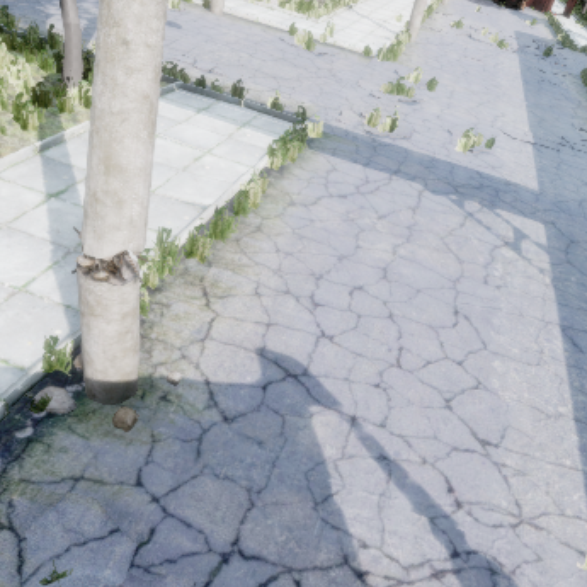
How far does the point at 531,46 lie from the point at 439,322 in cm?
2869

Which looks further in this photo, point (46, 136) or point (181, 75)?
point (181, 75)

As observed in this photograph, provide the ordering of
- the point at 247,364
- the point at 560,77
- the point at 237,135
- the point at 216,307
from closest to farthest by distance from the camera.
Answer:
the point at 247,364 → the point at 216,307 → the point at 237,135 → the point at 560,77

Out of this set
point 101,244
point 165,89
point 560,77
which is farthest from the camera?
point 560,77

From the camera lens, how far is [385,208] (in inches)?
391

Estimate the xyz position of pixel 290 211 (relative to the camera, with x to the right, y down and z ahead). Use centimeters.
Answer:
(-3, -133, 913)

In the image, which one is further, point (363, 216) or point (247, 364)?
point (363, 216)

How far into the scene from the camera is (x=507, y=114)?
17.1 m

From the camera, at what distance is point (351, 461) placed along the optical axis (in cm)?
520

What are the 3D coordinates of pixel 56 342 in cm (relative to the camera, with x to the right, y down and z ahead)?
(-222, 48, 527)

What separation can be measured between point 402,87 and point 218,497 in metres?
14.6

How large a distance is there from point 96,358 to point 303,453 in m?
2.11

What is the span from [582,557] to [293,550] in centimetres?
271

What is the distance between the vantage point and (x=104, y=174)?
413 cm

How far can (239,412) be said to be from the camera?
17.9ft

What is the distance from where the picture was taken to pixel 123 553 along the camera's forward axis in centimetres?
410

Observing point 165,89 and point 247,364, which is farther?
point 165,89

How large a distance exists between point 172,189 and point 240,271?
2.31m

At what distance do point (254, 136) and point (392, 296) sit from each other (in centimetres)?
549

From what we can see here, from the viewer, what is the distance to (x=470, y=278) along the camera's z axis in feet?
27.8

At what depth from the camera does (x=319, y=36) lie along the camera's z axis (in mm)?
20062

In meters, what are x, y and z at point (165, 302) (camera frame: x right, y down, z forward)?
(-1.52, 0.12, 6.67)

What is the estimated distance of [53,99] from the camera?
11.0m
